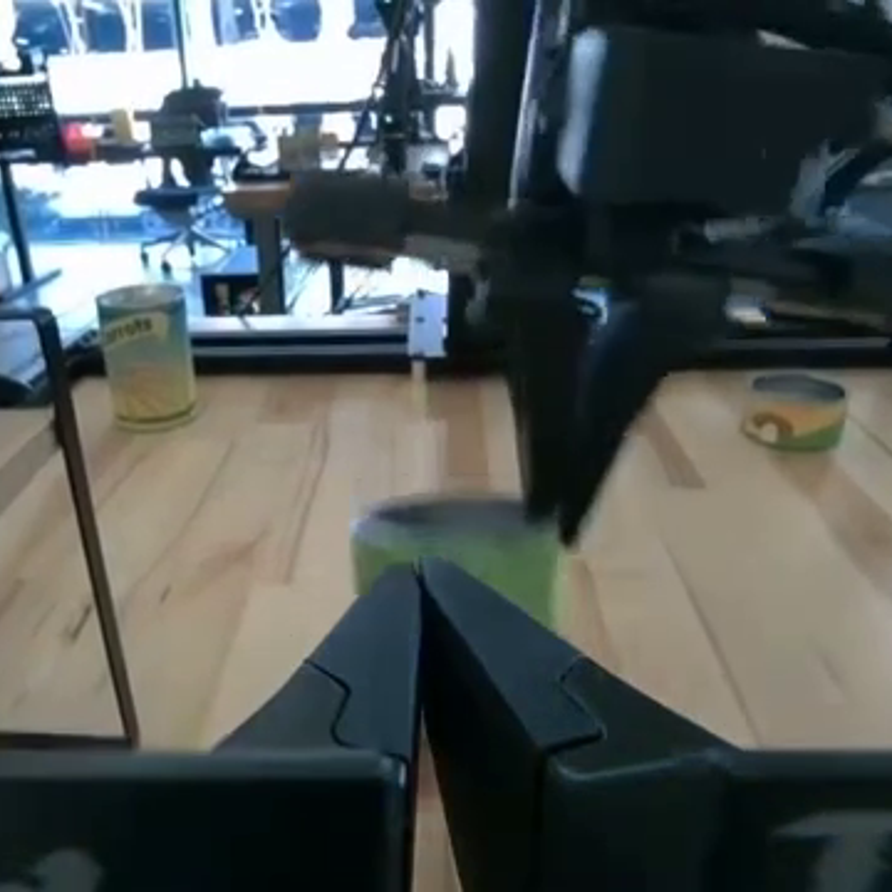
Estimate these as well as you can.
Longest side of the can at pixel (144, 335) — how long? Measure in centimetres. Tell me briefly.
Roughly 10.6 centimetres.
